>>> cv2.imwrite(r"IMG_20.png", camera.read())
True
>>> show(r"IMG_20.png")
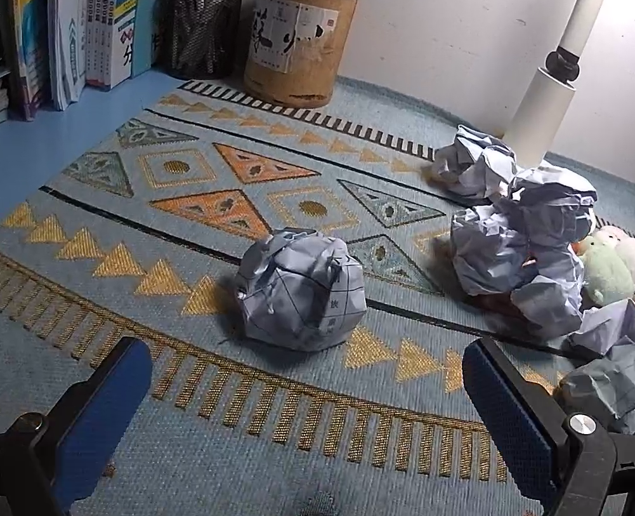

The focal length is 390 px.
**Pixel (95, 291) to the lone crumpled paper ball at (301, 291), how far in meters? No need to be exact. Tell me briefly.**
Somewhere around 0.10 m.

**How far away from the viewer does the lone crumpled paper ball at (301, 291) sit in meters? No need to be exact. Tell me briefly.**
That's 0.17 m.

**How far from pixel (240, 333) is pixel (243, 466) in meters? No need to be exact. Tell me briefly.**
approx 0.06 m

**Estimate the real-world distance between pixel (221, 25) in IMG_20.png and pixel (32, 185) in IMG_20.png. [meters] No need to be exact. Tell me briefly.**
Roughly 0.26 m in a straight line.

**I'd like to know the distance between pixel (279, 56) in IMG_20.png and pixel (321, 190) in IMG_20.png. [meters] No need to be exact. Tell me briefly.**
0.15 m

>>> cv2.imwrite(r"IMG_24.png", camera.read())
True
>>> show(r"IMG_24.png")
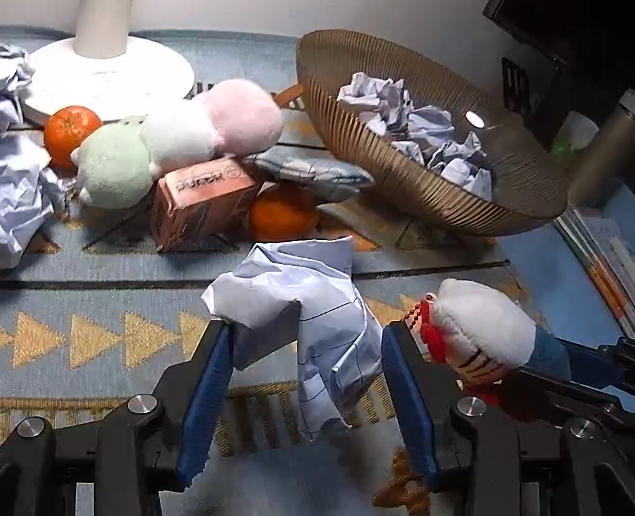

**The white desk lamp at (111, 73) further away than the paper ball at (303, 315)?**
Yes

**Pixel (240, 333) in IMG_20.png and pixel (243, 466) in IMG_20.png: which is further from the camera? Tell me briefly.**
pixel (240, 333) in IMG_20.png

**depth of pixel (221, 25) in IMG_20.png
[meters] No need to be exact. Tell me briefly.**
The depth is 0.35 m.

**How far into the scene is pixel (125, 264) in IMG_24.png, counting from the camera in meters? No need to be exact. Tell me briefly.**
Somewhere near 0.18 m.

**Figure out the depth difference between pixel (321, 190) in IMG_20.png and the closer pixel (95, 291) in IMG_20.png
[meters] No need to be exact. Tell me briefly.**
Roughly 0.10 m.

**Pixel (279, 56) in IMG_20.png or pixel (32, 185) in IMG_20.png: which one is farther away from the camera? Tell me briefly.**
Pixel (279, 56) in IMG_20.png, I'd say.

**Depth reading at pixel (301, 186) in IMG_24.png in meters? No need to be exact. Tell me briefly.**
Around 0.21 m.

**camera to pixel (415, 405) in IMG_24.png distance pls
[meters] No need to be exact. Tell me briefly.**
Estimated at 0.09 m.

